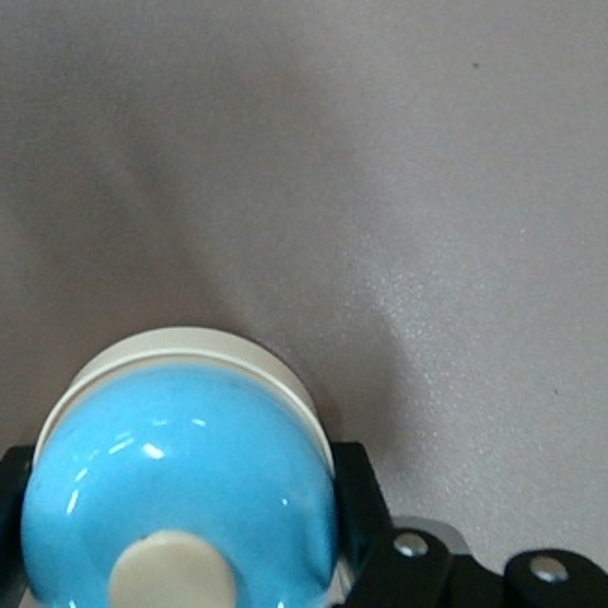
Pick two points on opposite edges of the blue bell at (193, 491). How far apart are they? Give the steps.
Actual size ≈ 5.4 cm
Edges: (25, 491), (332, 491)
Size in the image = 332 - 25 = 307 px
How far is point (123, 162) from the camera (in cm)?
14.9
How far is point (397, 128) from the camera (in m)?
0.150
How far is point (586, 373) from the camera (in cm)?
15.4
